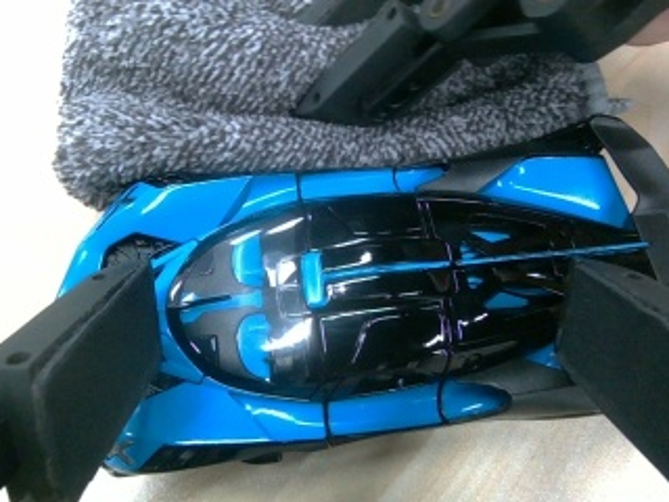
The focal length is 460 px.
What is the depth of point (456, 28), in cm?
9.3
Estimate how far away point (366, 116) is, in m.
0.12
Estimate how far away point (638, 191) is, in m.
0.11
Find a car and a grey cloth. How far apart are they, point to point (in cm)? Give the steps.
Car: pixel (360, 287), depth ≈ 9.3 cm
Grey cloth: pixel (191, 72), depth ≈ 11.2 cm
Difference across the image ≈ 6.6 cm
Depth difference = 11.2 − 9.3 = 1.9 cm
Distance = √(difference across the image² + depth difference²) = √(6.6² + 1.9²) = 6.9 cm
